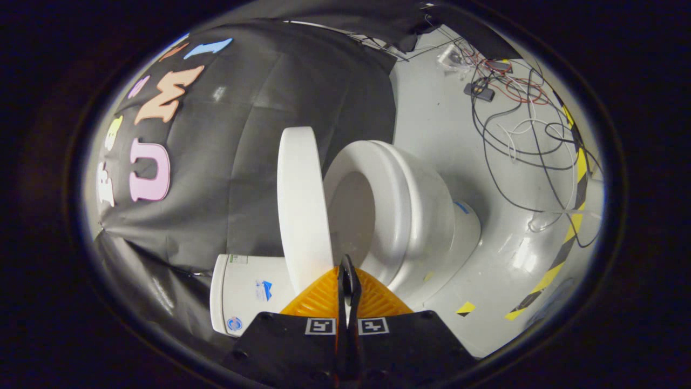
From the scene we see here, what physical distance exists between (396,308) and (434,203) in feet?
0.435

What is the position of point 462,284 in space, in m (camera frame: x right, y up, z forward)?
(0.337, -0.285, 0.391)

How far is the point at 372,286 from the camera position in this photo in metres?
0.110

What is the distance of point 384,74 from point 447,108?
478 mm

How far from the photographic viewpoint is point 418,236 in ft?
0.524

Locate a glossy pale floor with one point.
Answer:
[442, 140]

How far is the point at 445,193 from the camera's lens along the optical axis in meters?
0.199

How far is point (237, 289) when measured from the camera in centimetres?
33.0

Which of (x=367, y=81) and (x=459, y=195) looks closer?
(x=459, y=195)

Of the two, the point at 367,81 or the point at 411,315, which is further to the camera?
the point at 367,81

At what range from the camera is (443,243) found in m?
0.188

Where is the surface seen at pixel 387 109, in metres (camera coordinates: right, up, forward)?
(0.180, 0.497, 0.721)

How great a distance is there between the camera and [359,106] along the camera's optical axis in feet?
2.182

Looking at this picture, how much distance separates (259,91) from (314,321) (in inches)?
30.35

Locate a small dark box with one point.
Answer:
(479, 91)

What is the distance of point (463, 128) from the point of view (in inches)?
17.68

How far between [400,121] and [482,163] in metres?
0.480

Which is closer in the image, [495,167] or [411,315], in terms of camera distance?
[411,315]

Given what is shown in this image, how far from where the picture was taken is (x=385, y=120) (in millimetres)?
730
